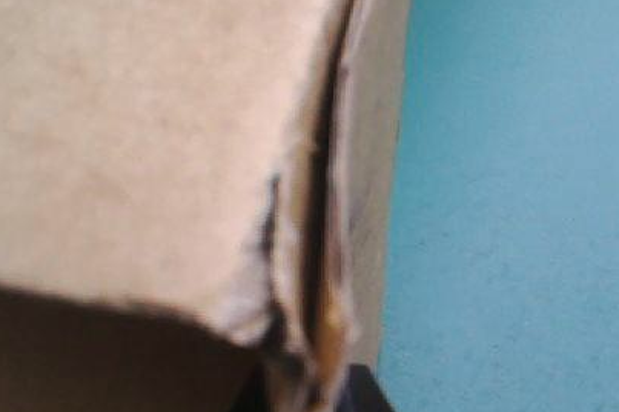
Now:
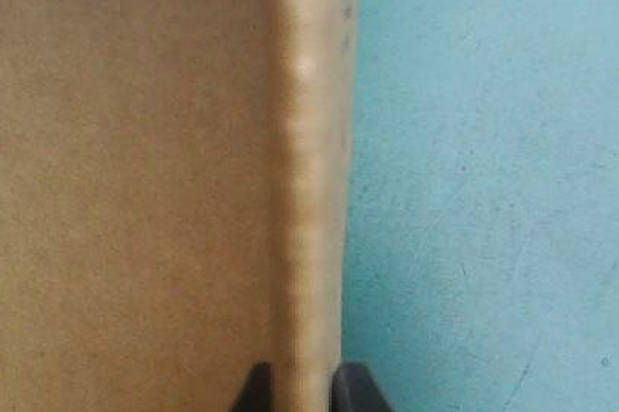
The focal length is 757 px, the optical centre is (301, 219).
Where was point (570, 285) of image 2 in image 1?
out of view
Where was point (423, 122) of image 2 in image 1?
[406, 367]
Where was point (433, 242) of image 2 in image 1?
out of view
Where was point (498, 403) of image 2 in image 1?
out of view
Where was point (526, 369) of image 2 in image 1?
out of view
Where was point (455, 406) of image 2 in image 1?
out of view
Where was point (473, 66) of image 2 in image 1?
[491, 300]
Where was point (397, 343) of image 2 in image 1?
out of view
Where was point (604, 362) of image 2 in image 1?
out of view
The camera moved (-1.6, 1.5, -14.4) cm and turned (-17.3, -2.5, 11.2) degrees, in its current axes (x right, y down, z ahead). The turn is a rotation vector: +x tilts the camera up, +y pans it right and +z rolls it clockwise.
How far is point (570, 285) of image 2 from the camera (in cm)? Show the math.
In image 1: out of view, so can't triangulate
Depth by eye ≈ 37.4 cm
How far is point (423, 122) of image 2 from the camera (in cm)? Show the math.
In image 1: (406, 367)
Lens distortion: small
Without the rotation = (406, 367) rotated by (17.3, 2.5, -11.2) degrees = (443, 111)
Disparity in x = 443 - 423 = 20 px
Pixels from centre = 443 - 301 = 142 px
Depth = (focal length · move right - pixels from centre · move ahead) / disparity = (757 · (-1.6) - 142 · (-14.4)) / 20 = (-1211.2 - (-2044.8)) / 20 = 833.6 / 20 = 41.7 cm
